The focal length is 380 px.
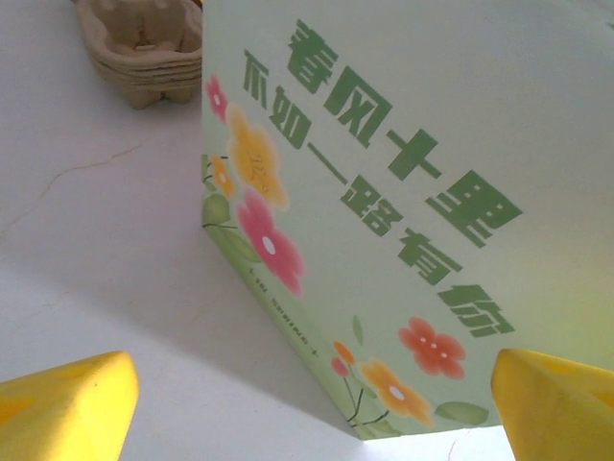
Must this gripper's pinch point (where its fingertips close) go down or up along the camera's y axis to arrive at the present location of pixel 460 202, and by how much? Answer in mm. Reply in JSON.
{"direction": "up", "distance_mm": 42}

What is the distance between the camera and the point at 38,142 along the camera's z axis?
0.318 m

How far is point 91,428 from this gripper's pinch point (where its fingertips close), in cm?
4.9

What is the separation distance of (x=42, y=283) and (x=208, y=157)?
151 millimetres

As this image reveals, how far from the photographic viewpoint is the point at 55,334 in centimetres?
24.8

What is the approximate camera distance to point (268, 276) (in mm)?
249

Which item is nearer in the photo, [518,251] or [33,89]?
[518,251]

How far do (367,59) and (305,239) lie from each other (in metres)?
0.096

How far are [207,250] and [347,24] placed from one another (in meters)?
0.237

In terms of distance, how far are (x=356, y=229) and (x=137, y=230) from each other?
220mm

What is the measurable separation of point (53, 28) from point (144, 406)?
0.392 metres

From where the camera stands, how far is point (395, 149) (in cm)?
11.0

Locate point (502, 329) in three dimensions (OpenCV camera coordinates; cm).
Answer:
(6.0, 3.0, 11.4)

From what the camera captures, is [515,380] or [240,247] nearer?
[515,380]

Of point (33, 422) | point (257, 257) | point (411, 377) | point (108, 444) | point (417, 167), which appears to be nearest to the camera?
point (33, 422)

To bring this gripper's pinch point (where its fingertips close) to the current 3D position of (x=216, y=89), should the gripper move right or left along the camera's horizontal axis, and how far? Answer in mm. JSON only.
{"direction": "left", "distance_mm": 45}

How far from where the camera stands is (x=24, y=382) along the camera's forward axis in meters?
0.075

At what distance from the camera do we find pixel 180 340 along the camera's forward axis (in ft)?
0.876

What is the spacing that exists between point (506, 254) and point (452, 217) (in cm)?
1.7

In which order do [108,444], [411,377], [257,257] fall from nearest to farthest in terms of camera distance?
[108,444] → [411,377] → [257,257]

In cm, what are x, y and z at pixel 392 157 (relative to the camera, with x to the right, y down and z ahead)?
(2.5, -2.1, 11.2)

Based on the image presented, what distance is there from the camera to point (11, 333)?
0.242m

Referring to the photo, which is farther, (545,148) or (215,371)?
(215,371)

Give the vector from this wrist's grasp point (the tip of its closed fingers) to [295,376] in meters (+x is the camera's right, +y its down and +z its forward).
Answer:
(-0.010, 0.072, 0.182)

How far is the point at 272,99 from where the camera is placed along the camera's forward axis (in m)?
0.145

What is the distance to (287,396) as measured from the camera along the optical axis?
10.48 inches

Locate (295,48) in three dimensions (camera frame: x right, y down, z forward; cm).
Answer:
(-0.4, -5.9, 12.1)
